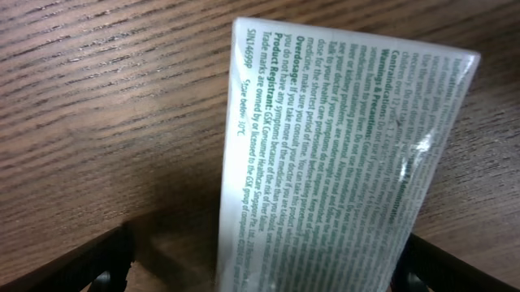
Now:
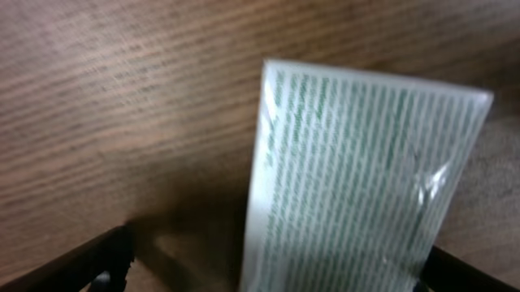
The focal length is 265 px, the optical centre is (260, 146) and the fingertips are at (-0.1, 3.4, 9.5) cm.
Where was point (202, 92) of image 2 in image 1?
[176, 63]
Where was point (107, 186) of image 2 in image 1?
[80, 166]
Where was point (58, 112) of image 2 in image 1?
[21, 86]
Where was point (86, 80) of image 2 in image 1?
[49, 51]
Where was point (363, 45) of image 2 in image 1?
[346, 10]
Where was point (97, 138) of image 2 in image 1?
[65, 114]
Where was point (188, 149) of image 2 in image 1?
[163, 125]
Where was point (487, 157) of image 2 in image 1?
[474, 130]
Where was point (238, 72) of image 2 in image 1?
[213, 40]
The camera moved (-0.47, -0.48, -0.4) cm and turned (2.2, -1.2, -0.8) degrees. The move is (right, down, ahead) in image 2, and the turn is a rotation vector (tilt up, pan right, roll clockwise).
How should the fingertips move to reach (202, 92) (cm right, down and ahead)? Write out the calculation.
In image 1: (176, 63)
Lens distortion: small
With the camera's turn undone = (176, 63) rotated by (-2.2, 1.2, 0.8) degrees = (184, 73)
Disparity in y = 73 − 92 = -19 px
Pixels from centre = 73 − 146 = -73 px
Depth = (focal length × move down − pixels from centre × move ahead) ÷ disparity = (265 × (-0.48) − (-73) × (-0.4)) ÷ (-19) = (-127.2 − 29.2) ÷ (-19) = -156.4 ÷ (-19) = 8.2 cm
Right of the camera = (x − centre x) × depth ÷ focal length = (202 − 260) × 8.2 ÷ 265 = -1.8 cm
Down from the camera = (y − centre y) × depth ÷ focal length = (92 − 146) × 8.2 ÷ 265 = -1.7 cm
From the fingertips = (right, down, depth) − fingertips = (-1.8, -1.7, 8.2) − (-0.1, 3.4, 9.5) = (-1.7, -5.1, -1.3) cm
Between the fingers? no
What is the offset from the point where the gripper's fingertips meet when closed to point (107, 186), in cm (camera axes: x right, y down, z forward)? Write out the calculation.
In image 1: (80, 166)
Lens distortion: small
With the camera's turn undone = (80, 166) rotated by (-2.2, 1.2, 0.8) degrees = (87, 173)
Disparity in x = 87 − 107 = -20 px
Pixels from centre = 87 − 260 = -173 px
Depth = (focal length × move right − pixels from centre × move ahead) ÷ disparity = (265 × (-0.47) − (-173) × (-0.4)) ÷ (-20) = (-124.55 − 69.2) ÷ (-20) = -193.75 ÷ (-20) = 9.7 cm
Right of the camera = (x − centre x) × depth ÷ focal length = (107 − 260) × 9.7 ÷ 265 = -5.6 cm
Down from the camera = (y − centre y) × depth ÷ focal length = (186 − 146) × 9.7 ÷ 265 = 1.5 cm
From the fingertips = (right, down, depth) − fingertips = (-5.6, 1.5, 9.7) − (-0.1, 3.4, 9.5) = (-5.5, -1.9, 0.2) cm
Between the fingers? no
